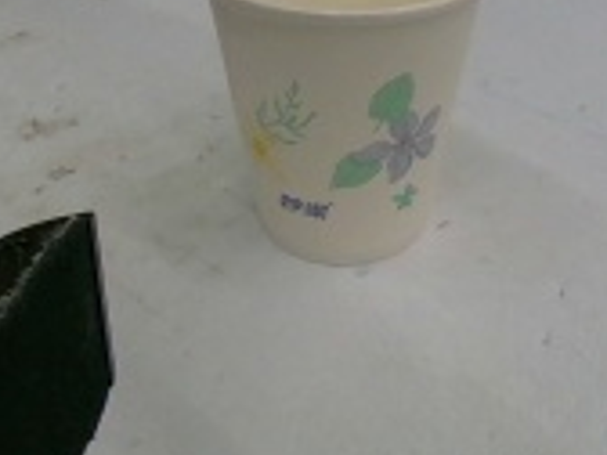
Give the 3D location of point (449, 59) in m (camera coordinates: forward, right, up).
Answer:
(0.191, 0.035, 0.040)

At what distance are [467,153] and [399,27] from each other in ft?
0.340

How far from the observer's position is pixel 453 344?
20.3cm

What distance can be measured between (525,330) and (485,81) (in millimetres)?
130

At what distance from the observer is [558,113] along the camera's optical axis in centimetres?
28.7

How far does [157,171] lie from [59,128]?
0.048 meters

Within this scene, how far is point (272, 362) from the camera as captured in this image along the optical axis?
20.0 cm

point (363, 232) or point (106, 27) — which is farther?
point (106, 27)

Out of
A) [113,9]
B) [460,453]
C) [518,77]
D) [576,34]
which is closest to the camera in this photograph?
[460,453]

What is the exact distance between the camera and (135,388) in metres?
0.195

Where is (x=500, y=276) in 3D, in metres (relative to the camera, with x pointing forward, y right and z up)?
(0.223, 0.056, -0.014)

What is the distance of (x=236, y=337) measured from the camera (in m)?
0.208

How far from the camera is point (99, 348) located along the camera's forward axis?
112 millimetres

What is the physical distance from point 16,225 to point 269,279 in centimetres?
8.3

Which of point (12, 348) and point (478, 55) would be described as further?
point (478, 55)

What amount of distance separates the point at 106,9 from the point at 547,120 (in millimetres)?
202

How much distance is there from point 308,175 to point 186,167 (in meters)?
0.074

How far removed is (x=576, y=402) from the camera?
188mm

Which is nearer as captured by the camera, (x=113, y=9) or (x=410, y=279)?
(x=410, y=279)

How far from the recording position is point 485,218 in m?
0.243

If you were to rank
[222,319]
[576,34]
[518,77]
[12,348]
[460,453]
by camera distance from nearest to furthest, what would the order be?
[12,348] < [460,453] < [222,319] < [518,77] < [576,34]

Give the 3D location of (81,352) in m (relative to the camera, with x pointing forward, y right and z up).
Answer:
(0.101, -0.029, -0.016)

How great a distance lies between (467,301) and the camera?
0.216 meters
